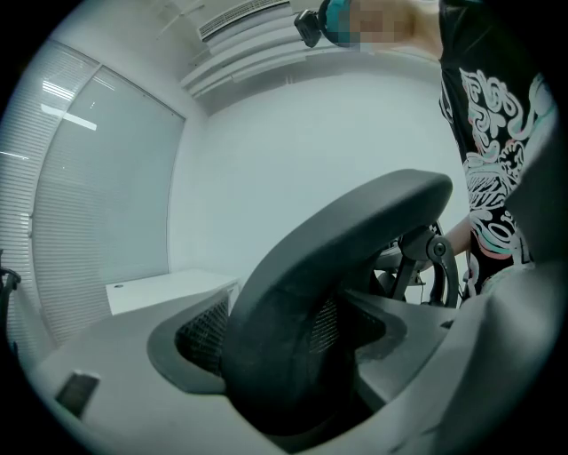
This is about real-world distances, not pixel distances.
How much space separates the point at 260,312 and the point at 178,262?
4.661 feet

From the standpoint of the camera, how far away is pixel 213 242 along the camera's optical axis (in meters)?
1.152

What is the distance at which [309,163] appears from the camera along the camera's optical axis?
3.036ft

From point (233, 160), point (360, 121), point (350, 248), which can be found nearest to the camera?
point (350, 248)

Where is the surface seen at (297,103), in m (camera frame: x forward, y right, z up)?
(0.968, 0.136, 1.125)

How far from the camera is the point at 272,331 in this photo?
0.077 m

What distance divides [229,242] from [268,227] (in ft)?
1.263

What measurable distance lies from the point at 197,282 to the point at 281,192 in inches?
35.65

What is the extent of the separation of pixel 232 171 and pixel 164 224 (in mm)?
784

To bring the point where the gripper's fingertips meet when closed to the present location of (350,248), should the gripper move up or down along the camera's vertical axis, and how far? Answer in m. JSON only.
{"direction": "up", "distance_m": 0.042}

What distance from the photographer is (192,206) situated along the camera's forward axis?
4.080 ft

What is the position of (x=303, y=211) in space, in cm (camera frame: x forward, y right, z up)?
(92.4, 14.7, 10.2)

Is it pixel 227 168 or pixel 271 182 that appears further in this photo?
pixel 227 168

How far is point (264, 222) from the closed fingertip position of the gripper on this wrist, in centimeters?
91.3

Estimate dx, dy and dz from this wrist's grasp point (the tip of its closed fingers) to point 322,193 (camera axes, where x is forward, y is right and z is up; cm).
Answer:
(78.1, 26.6, 28.3)

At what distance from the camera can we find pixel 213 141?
1240mm

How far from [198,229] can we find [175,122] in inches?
45.58

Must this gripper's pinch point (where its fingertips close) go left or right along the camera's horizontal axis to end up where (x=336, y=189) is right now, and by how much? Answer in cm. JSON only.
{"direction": "right", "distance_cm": 36.0}

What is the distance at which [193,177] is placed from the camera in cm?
124.9

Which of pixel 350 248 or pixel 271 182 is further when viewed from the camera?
pixel 271 182

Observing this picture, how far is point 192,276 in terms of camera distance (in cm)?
93.6

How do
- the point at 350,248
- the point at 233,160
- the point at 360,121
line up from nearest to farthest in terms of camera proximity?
1. the point at 350,248
2. the point at 360,121
3. the point at 233,160

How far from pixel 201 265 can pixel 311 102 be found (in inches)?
72.65

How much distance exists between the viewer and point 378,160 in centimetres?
77.6

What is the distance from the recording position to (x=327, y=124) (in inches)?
35.06

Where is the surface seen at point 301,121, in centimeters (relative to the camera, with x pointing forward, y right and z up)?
(95.4, 15.5, 88.5)

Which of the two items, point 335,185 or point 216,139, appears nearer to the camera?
point 335,185
